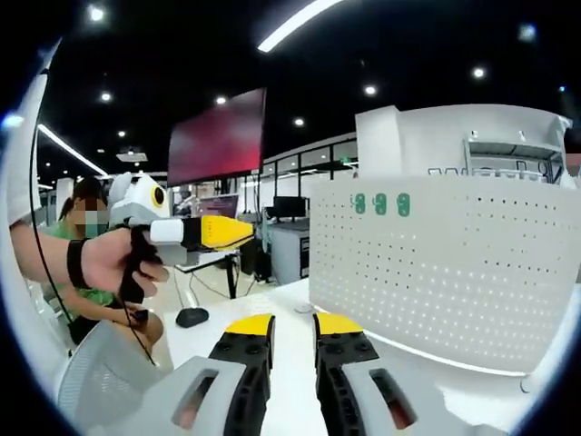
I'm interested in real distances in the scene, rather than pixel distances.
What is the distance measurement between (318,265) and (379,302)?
0.205 meters

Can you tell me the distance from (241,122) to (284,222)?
2511mm

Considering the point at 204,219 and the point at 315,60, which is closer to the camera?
the point at 204,219

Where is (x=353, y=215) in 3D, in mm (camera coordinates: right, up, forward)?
(137, 21, 424)

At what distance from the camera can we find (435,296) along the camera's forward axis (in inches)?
10.76

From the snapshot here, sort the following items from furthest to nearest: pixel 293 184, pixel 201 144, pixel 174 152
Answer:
1. pixel 293 184
2. pixel 174 152
3. pixel 201 144

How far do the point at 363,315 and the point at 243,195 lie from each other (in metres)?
6.090

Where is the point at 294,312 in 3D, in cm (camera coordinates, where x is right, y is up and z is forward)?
(0.2, -25.8, 52.9)

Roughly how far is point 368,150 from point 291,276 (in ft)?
6.965

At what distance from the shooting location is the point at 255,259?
2600mm

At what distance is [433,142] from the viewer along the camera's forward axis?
1.970 metres

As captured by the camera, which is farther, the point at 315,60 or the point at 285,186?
the point at 285,186

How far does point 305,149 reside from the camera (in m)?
4.566

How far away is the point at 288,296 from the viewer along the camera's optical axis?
0.631 meters

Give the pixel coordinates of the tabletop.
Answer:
[290,313]

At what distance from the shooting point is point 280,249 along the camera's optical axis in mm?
2576

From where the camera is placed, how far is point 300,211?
3.179m

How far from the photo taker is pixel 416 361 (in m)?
0.264
